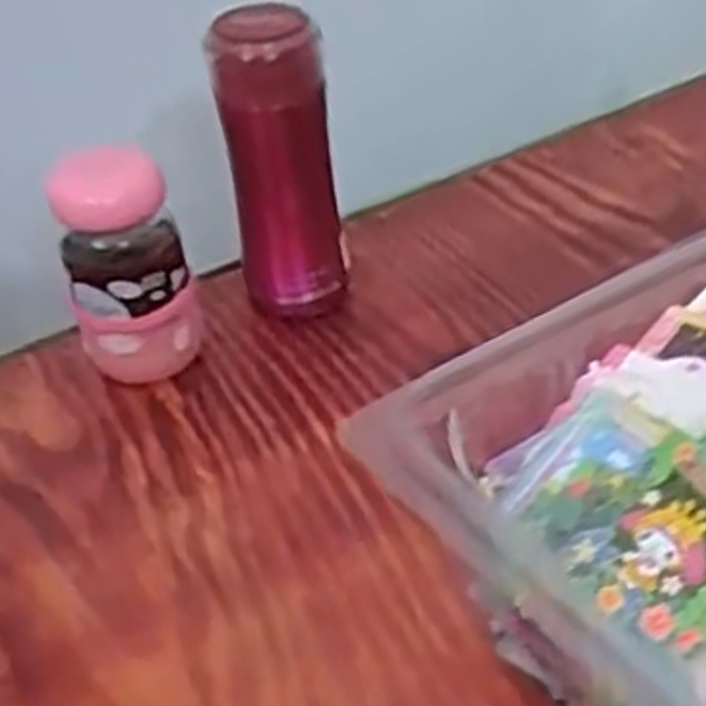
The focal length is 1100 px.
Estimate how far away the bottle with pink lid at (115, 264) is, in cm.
66.4
